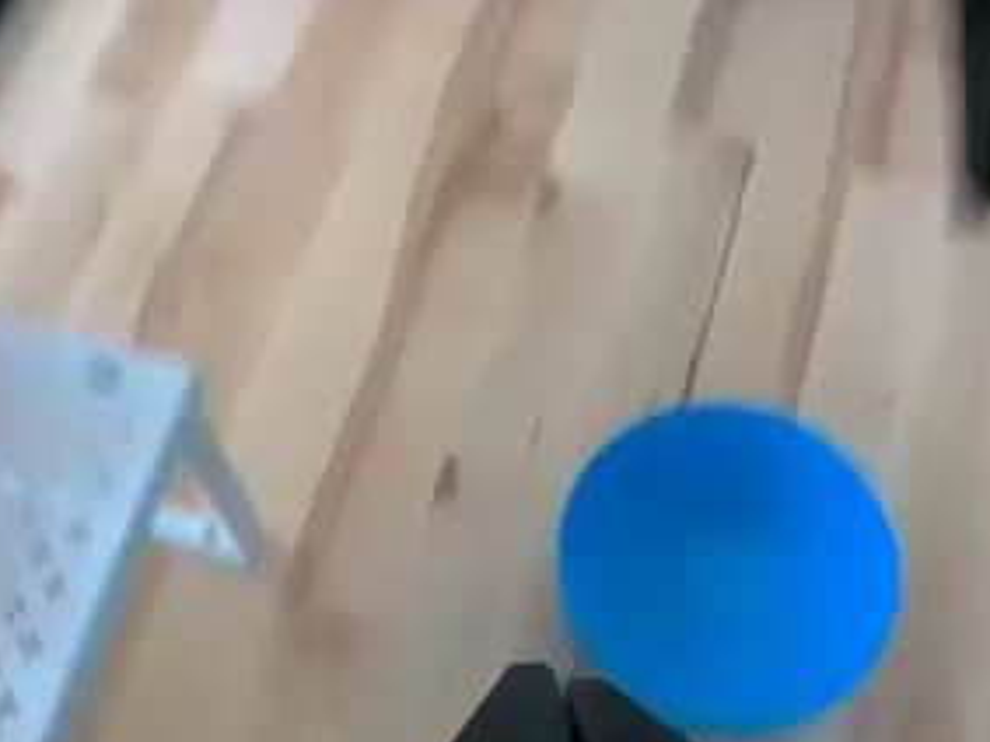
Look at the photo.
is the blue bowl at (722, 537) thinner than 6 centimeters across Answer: no
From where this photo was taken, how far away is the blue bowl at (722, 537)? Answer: about 40.9 centimeters
